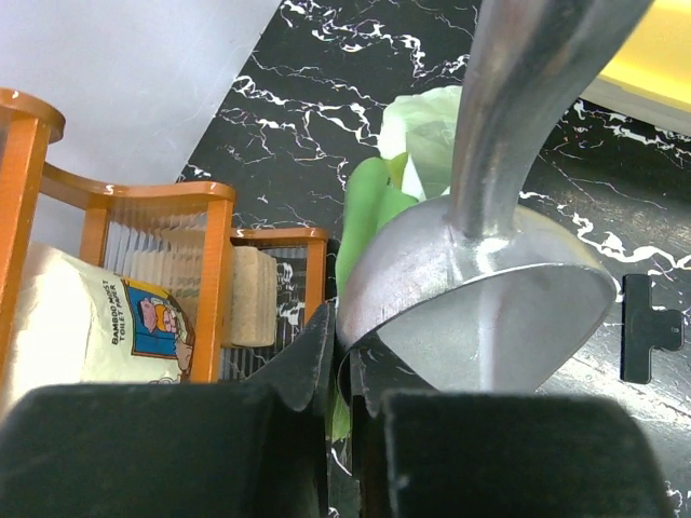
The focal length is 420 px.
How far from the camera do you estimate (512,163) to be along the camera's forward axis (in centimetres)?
6.8

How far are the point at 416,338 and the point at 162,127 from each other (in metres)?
0.46

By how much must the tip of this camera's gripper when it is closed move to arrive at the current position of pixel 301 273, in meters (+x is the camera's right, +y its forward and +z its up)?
(-0.050, 0.337, 0.007)

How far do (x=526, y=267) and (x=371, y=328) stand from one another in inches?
1.45

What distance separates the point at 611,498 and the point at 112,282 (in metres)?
0.29

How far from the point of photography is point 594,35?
4.5cm

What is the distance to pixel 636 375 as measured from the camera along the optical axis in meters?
0.38

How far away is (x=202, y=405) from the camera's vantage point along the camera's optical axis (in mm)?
33

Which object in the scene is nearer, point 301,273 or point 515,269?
point 515,269

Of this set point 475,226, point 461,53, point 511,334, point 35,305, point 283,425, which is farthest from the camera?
point 461,53

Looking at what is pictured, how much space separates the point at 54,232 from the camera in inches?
16.96

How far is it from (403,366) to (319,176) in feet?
1.44

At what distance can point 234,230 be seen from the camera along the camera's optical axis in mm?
459

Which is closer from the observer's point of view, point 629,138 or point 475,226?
point 475,226

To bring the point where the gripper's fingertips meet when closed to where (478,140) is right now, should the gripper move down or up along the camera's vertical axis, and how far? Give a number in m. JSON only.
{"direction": "up", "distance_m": 0.038}

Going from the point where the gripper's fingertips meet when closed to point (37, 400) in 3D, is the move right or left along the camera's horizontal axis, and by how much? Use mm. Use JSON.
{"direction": "left", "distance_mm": 22}

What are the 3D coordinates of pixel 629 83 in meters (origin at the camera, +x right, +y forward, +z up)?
(0.242, 0.356, 0.154)

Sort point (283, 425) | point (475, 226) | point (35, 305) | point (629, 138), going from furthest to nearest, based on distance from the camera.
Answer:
1. point (629, 138)
2. point (35, 305)
3. point (475, 226)
4. point (283, 425)

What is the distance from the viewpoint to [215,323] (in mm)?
326

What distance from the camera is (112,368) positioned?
0.25m

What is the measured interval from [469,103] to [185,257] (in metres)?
0.42

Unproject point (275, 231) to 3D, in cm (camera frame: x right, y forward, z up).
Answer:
(-7.8, 46.0, 3.4)

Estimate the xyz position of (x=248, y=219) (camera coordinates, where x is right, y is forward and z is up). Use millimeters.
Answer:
(-121, 520, 54)

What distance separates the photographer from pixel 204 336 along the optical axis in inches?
12.81

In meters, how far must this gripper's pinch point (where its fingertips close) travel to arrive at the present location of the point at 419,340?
0.04

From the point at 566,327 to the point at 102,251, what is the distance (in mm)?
374

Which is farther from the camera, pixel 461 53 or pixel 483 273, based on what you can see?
pixel 461 53
